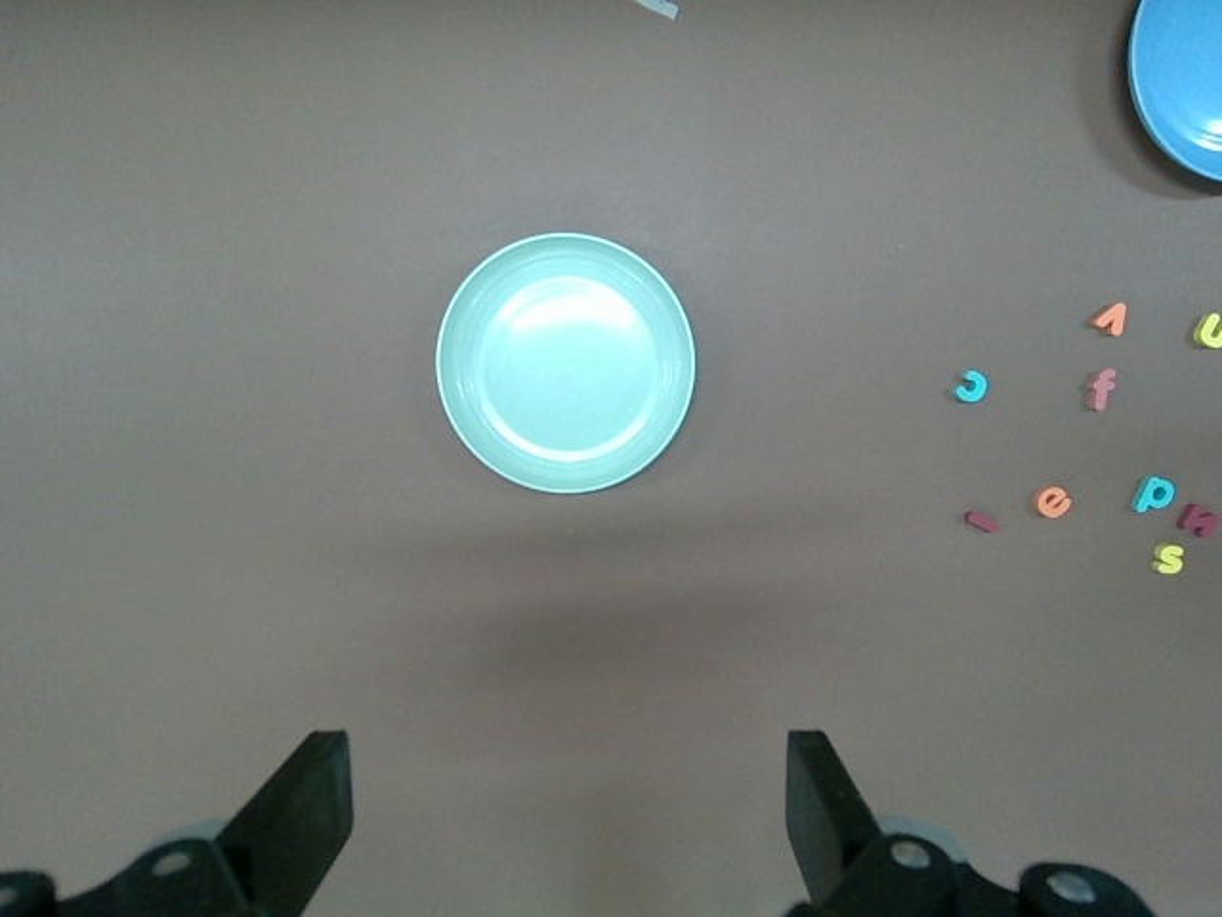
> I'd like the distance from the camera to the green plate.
~584 mm.
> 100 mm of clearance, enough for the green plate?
No.
